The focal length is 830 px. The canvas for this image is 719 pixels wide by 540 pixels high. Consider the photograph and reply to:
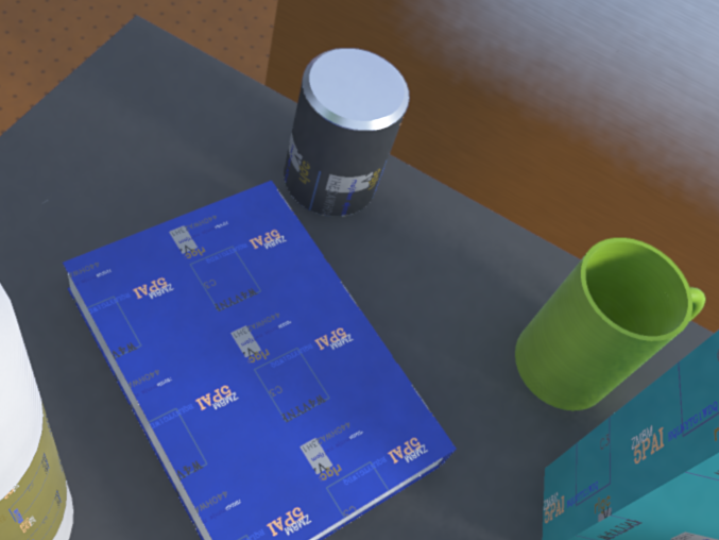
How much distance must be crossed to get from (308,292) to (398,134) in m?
0.584

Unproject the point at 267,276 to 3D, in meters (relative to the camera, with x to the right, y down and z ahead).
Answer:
(-0.062, 0.005, 0.557)

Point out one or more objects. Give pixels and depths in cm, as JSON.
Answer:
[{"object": "book", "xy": [254, 378], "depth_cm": 51.7}, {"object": "mug", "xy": [587, 342], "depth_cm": 52.1}, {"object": "can", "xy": [343, 131], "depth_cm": 54.8}]

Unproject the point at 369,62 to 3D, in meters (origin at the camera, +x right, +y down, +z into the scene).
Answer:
(0.007, -0.144, 0.574)

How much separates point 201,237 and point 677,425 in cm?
32.0

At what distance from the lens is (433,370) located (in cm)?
58.6

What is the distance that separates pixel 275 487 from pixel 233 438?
0.039 metres

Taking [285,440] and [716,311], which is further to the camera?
[716,311]

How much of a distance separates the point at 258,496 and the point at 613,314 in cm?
28.4

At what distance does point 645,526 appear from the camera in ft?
1.504

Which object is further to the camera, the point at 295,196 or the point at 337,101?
the point at 295,196

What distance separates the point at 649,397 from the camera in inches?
17.38

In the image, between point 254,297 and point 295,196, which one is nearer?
point 254,297

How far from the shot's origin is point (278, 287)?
1.818 feet

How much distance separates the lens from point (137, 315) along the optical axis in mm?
523

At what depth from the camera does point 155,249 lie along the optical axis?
550mm

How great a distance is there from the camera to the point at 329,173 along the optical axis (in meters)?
0.587

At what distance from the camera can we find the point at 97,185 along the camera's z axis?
607 millimetres
